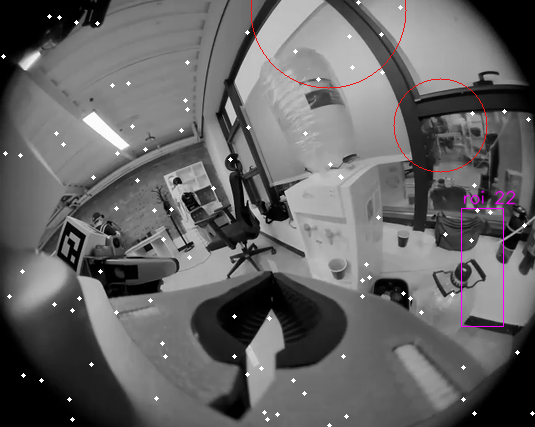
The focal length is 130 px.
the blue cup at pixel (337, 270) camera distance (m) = 0.44
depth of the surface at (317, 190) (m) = 0.38
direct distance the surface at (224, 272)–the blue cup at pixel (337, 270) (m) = 1.52
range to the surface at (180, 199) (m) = 2.11
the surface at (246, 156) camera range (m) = 2.09
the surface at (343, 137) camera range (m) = 0.34
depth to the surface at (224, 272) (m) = 1.54
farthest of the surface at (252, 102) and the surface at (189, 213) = surface at (189, 213)
